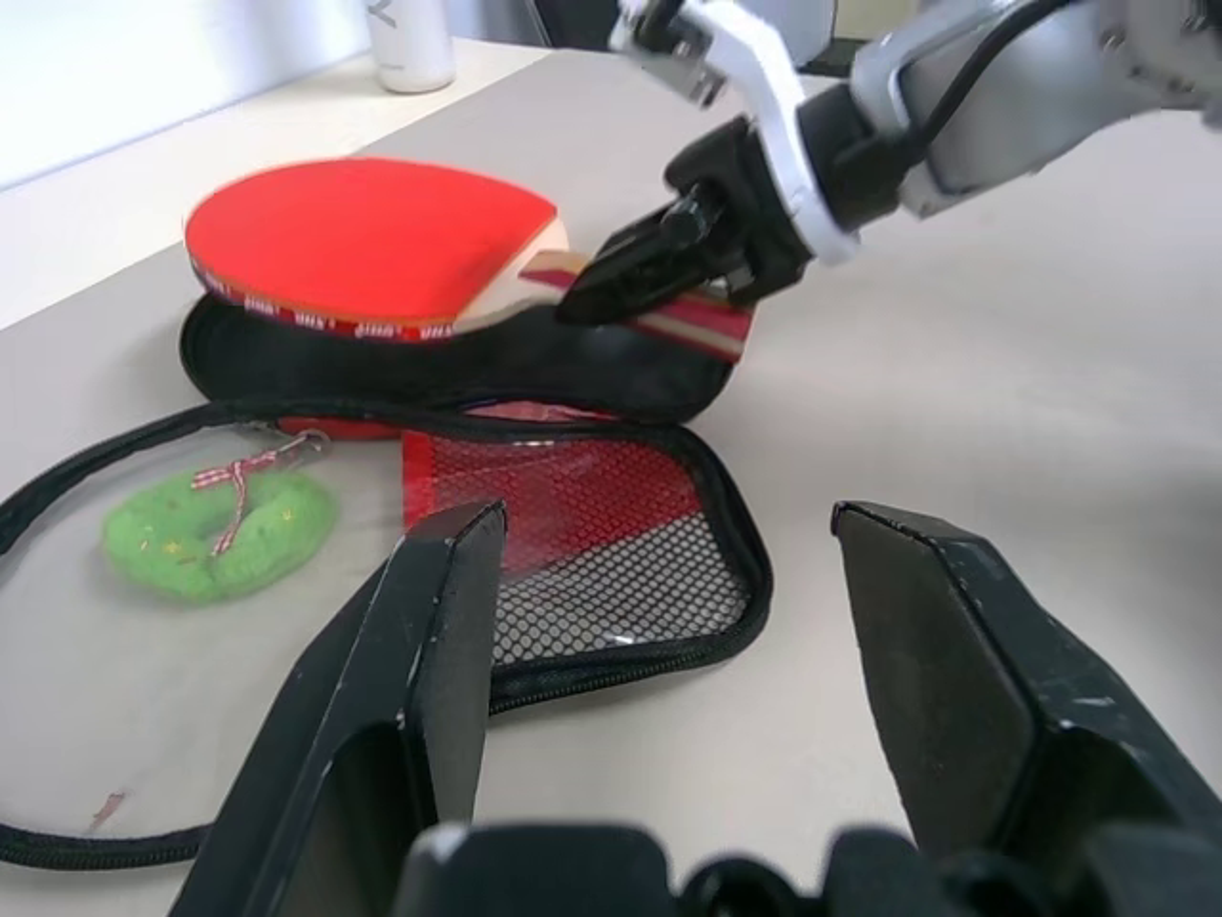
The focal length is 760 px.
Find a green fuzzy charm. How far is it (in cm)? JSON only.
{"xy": [159, 539], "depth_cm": 26.6}
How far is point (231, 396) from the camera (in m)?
0.327
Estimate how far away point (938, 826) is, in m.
0.074
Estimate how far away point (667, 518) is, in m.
0.274
